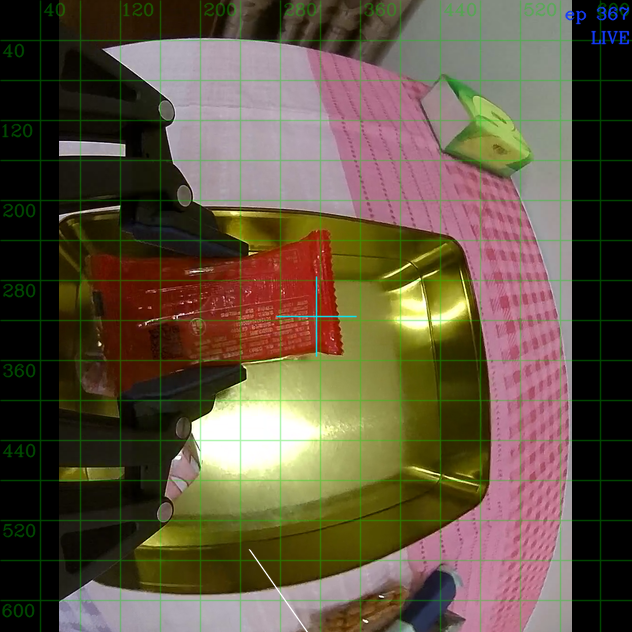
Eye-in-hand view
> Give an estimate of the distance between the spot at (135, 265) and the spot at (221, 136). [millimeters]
140
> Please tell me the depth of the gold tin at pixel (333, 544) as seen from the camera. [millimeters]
128
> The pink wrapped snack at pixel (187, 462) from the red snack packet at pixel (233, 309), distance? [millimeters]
71
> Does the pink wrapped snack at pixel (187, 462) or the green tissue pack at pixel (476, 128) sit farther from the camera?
green tissue pack
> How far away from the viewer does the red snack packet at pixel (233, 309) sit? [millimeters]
117
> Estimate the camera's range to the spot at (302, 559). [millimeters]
113
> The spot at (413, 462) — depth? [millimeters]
178
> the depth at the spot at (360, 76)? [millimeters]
261
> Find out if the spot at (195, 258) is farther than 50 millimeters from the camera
Yes.
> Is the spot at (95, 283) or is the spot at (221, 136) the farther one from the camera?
spot at (221, 136)
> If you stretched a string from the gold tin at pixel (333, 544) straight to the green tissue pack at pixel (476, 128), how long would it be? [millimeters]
374
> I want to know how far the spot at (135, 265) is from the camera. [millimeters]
103
